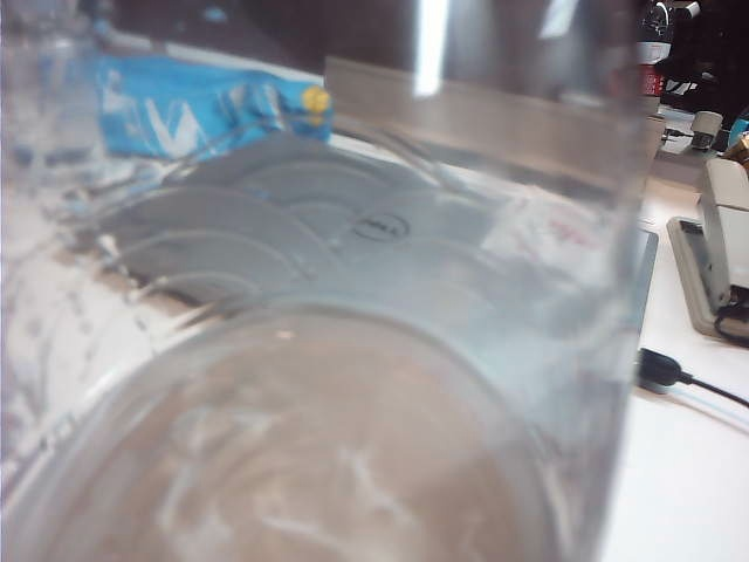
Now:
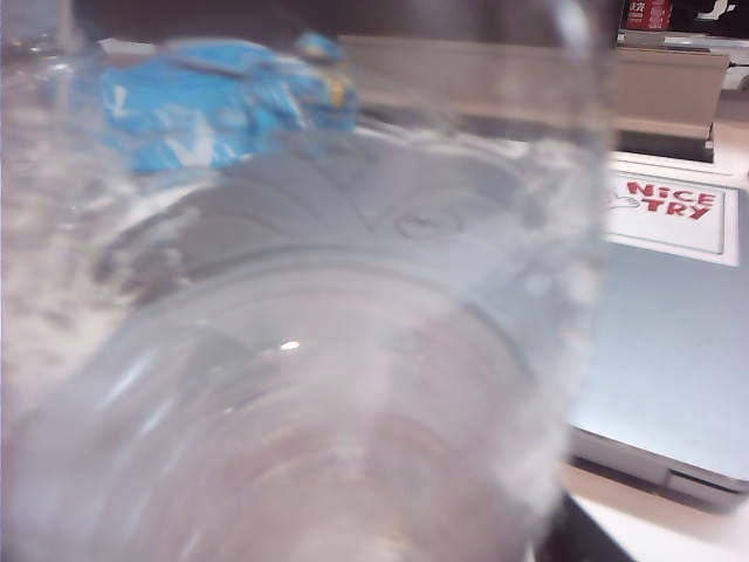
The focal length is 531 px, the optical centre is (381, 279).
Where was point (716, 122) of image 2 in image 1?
[650, 177]
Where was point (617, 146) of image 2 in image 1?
[560, 188]
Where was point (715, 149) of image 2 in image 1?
[644, 201]
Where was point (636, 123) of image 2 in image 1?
[581, 170]
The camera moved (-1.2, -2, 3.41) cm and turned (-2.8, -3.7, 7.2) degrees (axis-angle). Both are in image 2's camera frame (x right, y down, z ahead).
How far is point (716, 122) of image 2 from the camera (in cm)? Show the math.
Same point in image 1: (650, 177)
Lens distortion: small
Corrected for the turn = (650, 177) rotated by (2.8, 3.7, -7.2) degrees = (681, 109)
Disparity in x = 681 - 716 = -35 px
Pixels from centre = 681 - 381 = 300 px
Depth = (focal length × move right - pixels from centre × move ahead) / disparity = (531 × (-1.2) - 300 × 3.41) / (-35) = (-637.2 - 1023) / (-35) = -1660.2 / (-35) = 47.4 cm
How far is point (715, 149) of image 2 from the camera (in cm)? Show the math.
Same point in image 1: (644, 201)
Lens distortion: small
Corrected for the turn = (644, 201) rotated by (2.8, 3.7, -7.2) degrees = (677, 135)
Disparity in x = 677 - 715 = -38 px
Pixels from centre = 677 - 381 = 296 px
Depth = (focal length × move right - pixels from centre × move ahead) / disparity = (531 × (-1.2) - 296 × 3.41) / (-38) = (-637.2 - 1009.36) / (-38) = -1646.56 / (-38) = 43.3 cm
